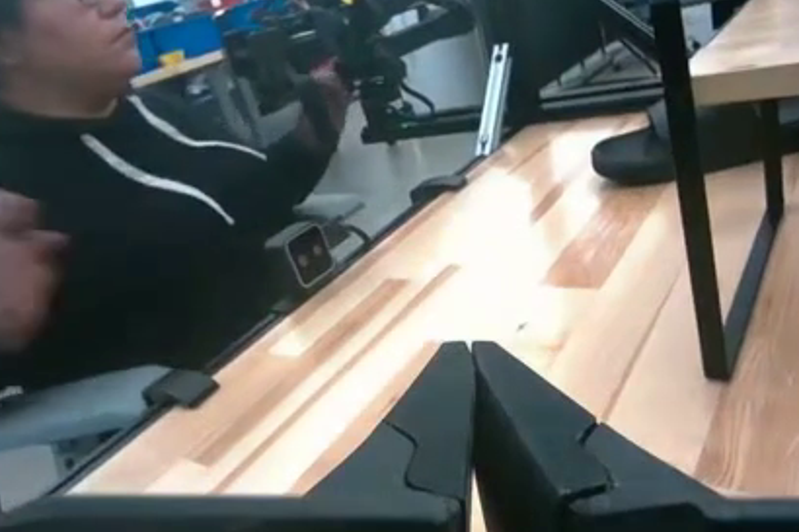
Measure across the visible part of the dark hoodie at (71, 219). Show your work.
True span ~ 21.7 cm
Opposite edges: (47, 119), (107, 369)
Span in pixels = sqrt((107 - 47)**2 + (369 - 119)**2) = 257 px
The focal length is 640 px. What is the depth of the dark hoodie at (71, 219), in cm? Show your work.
Depth = focal length * true span / span in pixels = 640 * 21.7 / 257 = 54.0 cm
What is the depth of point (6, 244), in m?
0.485
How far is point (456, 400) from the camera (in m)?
0.082
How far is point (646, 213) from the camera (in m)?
0.486
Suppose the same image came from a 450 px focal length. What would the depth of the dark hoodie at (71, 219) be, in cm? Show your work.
Depth = focal length * true span / span in pixels = 450 * 21.7 / 257 = 38.0 cm
